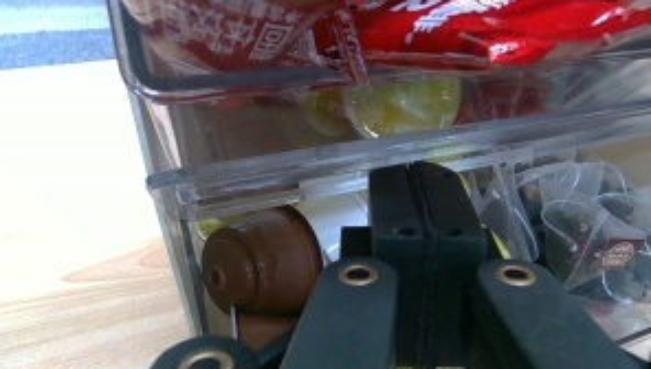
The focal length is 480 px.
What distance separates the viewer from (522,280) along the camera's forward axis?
0.074m

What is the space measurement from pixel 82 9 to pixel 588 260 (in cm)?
171.0

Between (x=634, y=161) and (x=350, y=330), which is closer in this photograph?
(x=350, y=330)

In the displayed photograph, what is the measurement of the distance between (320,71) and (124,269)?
24.4 cm

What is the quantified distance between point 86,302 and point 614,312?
0.892 feet

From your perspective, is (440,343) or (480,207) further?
(480,207)

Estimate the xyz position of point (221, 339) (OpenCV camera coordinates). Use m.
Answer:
(-0.014, 0.021, 0.066)

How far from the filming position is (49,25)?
1543mm

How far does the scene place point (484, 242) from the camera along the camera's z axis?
0.276 feet

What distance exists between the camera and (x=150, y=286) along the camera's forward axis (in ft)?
0.900

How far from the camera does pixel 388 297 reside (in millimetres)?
72

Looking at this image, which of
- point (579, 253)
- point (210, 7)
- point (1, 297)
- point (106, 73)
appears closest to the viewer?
point (210, 7)

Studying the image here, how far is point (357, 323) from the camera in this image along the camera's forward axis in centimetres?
6.6

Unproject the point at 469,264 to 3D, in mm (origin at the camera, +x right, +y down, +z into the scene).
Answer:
(26, 15, 84)

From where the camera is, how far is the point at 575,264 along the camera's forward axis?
8.17 inches

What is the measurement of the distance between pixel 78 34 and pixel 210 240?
5.319 ft

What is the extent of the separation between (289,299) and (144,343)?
0.108 metres

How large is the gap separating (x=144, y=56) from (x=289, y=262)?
12.8cm

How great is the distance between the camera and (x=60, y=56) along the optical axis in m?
1.570

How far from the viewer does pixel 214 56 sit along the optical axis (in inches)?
2.68

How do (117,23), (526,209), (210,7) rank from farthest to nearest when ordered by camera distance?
(526,209), (117,23), (210,7)

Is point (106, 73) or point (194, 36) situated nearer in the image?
point (194, 36)

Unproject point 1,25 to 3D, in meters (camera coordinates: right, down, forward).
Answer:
(-0.922, -0.454, 1.497)
